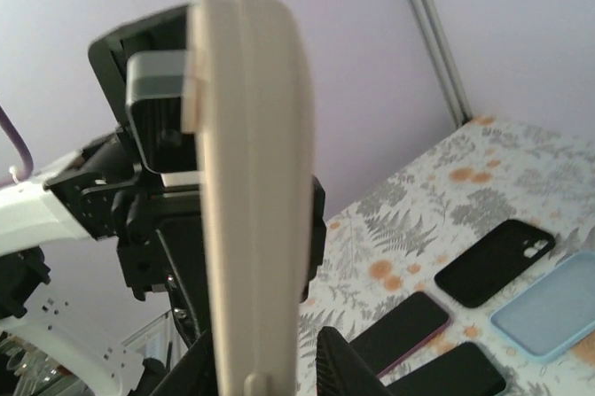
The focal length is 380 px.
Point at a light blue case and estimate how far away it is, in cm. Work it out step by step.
Position in the image: (590, 288)
Endpoints: (549, 274), (590, 332)
Span in pixels = √((590 − 549)² + (332 − 274)²) = 71 px
Physical span ≈ 8.4 cm
Distance = focal length × physical span ÷ span in pixels = 380 × 8.4 ÷ 71 = 45.0 cm
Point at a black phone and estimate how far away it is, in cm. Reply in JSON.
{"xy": [459, 381], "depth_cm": 43.1}
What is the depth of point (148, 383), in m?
0.545
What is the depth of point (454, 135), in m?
0.783
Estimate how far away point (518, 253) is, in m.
0.511
